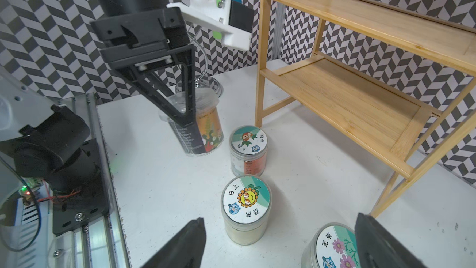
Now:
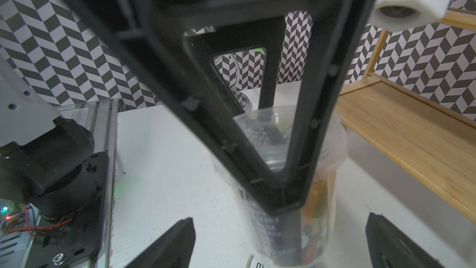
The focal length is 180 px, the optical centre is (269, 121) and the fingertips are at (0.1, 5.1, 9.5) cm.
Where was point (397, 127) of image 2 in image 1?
[327, 93]
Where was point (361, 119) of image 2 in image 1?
[300, 89]
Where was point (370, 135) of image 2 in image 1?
[304, 99]
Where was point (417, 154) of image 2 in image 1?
[335, 108]
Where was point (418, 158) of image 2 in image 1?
[335, 111]
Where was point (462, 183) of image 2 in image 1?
[359, 124]
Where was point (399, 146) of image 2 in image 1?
[323, 105]
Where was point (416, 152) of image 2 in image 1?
[335, 108]
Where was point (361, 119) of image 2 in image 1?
[300, 88]
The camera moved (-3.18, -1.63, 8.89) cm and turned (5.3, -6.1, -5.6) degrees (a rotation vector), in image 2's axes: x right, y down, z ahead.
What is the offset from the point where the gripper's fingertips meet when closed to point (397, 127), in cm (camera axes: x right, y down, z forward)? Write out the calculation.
Same point in image 1: (327, 93)
Lens distortion: small
Corrected for the turn = (327, 93) rotated by (-5.3, 6.1, 5.6) degrees = (350, 116)
Parallax in x = 350 − 397 = -47 px
Pixels from centre = 350 − 269 = 81 px
Depth = (focal length × move right − pixels from centre × move ahead) ÷ parallax = (180 × (-3.18) − 81 × 8.89) ÷ (-47) = (-572.4 − 720.09) ÷ (-47) = -1292.49 ÷ (-47) = 27.5 cm
Right of the camera = (x − centre x) × depth ÷ focal length = (397 − 269) × 27.5 ÷ 180 = 19.6 cm
Down from the camera = (y − centre y) × depth ÷ focal length = (127 − 121) × 27.5 ÷ 180 = 0.9 cm
From the fingertips = (right, down, depth) − fingertips = (19.6, 0.9, 27.5) − (0.1, 5.1, 9.5) = (19.5, -4.2, 18.0) cm
Between the fingers? no
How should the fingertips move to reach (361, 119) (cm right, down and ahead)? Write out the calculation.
Same point in image 1: (300, 89)
Lens distortion: small
Corrected for the turn = (300, 89) rotated by (-5.3, 6.1, 5.6) degrees = (322, 109)
Parallax in x = 322 − 361 = -39 px
Pixels from centre = 322 − 269 = 53 px
Depth = (focal length × move right − pixels from centre × move ahead) ÷ parallax = (180 × (-3.18) − 53 × 8.89) ÷ (-39) = (-572.4 − 471.17) ÷ (-39) = -1043.57 ÷ (-39) = 26.8 cm
Right of the camera = (x − centre x) × depth ÷ focal length = (361 − 269) × 26.8 ÷ 180 = 13.7 cm
Down from the camera = (y − centre y) × depth ÷ focal length = (119 − 121) × 26.8 ÷ 180 = -0.3 cm
From the fingertips = (right, down, depth) − fingertips = (13.7, -0.3, 26.8) − (0.1, 5.1, 9.5) = (13.6, -5.4, 17.3) cm
Between the fingers? no
